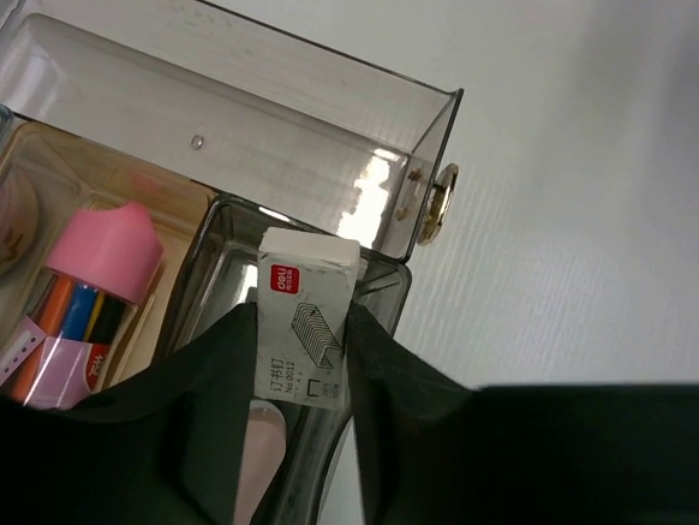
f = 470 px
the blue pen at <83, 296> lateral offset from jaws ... 87 millimeters to the left
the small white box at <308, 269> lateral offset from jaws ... 4 millimeters to the right
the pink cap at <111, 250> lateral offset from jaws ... 77 millimeters to the left
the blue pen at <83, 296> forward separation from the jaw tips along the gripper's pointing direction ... 27 millimeters
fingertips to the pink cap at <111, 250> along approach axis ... 43 millimeters
